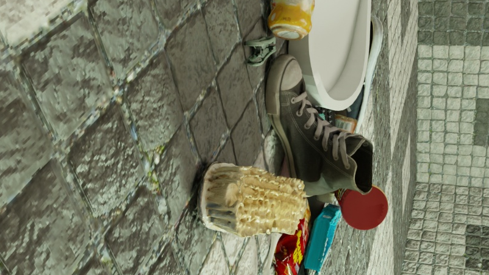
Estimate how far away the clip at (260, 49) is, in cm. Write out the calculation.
Opposite edges: (244, 44), (276, 44)
Real span across the view ≈ 4.1 cm
Apparent span = 276 − 244 = 32 px
Focal length ≈ 560 px
Depth = focal length × real span / apparent span = 560 × 4.1 / 32 = 71.8 cm
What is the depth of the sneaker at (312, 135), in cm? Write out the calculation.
Opposite edges: (267, 73), (371, 188)
Real span across the view ≈ 22.9 cm
Apparent span = √((371 − 267)² + (188 − 73)²) = 155 px
Depth = focal length × real span / apparent span = 560 × 22.9 / 155 = 82.7 cm
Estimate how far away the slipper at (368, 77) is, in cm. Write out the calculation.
Opposite edges: (379, 20), (355, 127)
Real span across the view ≈ 23.2 cm
Apparent span = √((379 − 355)² + (127 − 20)²) = 110 px
Depth = focal length × real span / apparent span = 560 × 23.2 / 110 = 118.1 cm
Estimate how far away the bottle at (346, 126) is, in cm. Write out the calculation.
Opposite edges: (339, 113), (335, 201)
Real span across the view ≈ 16.5 cm
Apparent span = √((339 − 335)² + (201 − 113)²) = 88 px
Depth = focal length × real span / apparent span = 560 × 16.5 / 88 = 105.0 cm
